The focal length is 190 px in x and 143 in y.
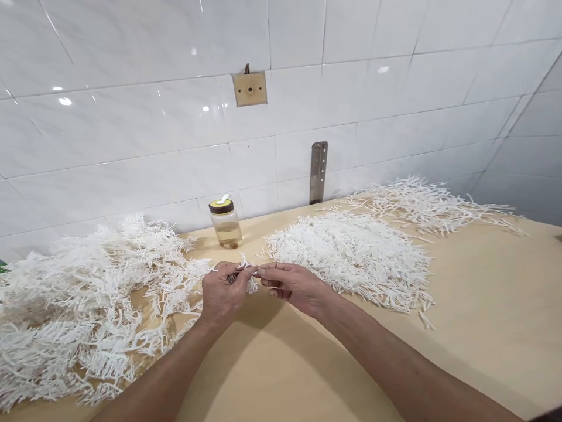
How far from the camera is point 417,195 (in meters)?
0.741

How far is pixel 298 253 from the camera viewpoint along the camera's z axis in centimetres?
46.9

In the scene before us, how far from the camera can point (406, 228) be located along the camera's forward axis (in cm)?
65.1

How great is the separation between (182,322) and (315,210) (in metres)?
0.599

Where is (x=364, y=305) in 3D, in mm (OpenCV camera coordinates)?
(145, 231, 400)

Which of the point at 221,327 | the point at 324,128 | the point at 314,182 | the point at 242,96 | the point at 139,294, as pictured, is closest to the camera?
the point at 221,327

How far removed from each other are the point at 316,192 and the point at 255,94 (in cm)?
48.0

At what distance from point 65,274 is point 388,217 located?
862 mm

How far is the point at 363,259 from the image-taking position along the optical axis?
19.27 inches

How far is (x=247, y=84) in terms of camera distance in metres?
0.476

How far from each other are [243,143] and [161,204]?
1.182 feet

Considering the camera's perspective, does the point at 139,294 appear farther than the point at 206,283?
Yes

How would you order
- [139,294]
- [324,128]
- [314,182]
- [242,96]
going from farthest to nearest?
[314,182] → [324,128] → [242,96] → [139,294]

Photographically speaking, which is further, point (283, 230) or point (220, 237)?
point (283, 230)

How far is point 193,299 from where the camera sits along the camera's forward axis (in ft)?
1.165

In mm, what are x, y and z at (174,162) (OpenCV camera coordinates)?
(-302, -190, 477)

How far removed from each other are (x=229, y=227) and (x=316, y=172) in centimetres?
43.4

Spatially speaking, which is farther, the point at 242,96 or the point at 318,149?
the point at 318,149

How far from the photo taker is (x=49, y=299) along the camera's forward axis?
23.6cm

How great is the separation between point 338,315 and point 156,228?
1.669 feet

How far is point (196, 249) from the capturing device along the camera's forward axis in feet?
1.728

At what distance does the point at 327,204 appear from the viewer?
0.798 meters

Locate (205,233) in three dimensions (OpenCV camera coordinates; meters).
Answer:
(-0.253, 0.102, 0.598)
